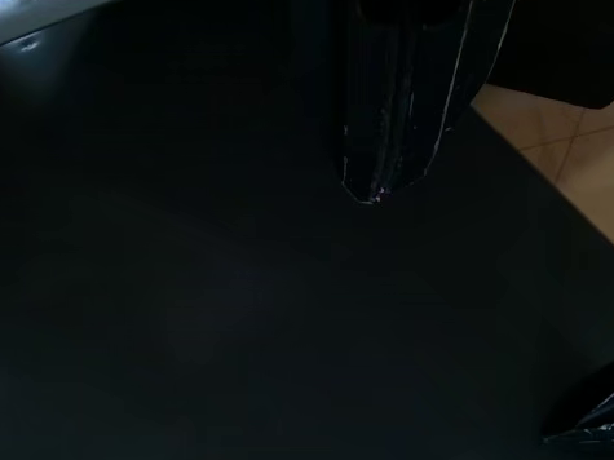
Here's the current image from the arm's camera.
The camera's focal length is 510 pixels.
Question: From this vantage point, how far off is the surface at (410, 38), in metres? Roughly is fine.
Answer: 0.07 metres

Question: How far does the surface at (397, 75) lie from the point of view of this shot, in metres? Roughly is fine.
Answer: 0.08 metres

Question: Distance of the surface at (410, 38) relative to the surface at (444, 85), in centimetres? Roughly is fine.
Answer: 1 centimetre

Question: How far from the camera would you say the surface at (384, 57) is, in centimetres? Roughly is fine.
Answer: 7 centimetres

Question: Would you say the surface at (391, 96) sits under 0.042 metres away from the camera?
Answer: No

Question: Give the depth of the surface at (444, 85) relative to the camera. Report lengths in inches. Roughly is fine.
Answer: 3 inches

